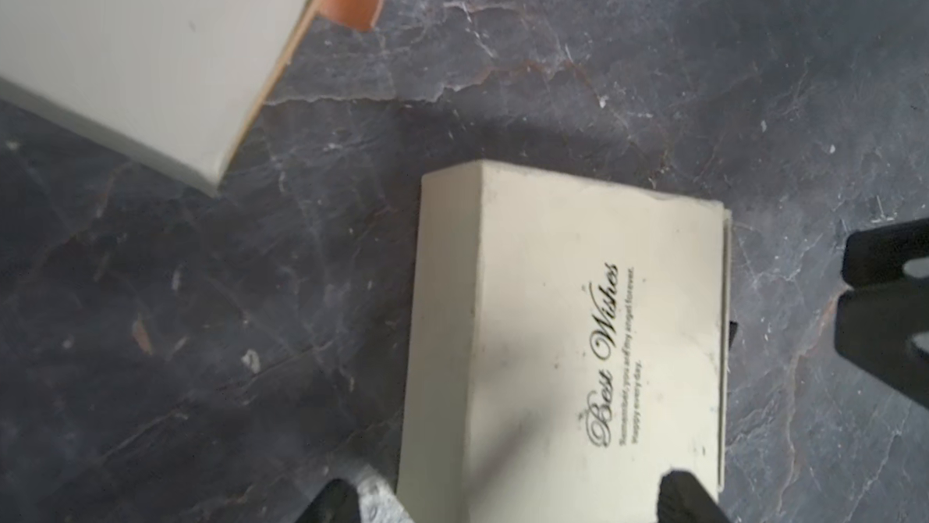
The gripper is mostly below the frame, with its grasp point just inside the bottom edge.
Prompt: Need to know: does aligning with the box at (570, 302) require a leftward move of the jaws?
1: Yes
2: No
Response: 2

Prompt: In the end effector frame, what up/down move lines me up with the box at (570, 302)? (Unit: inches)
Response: Up by 0.6 inches.

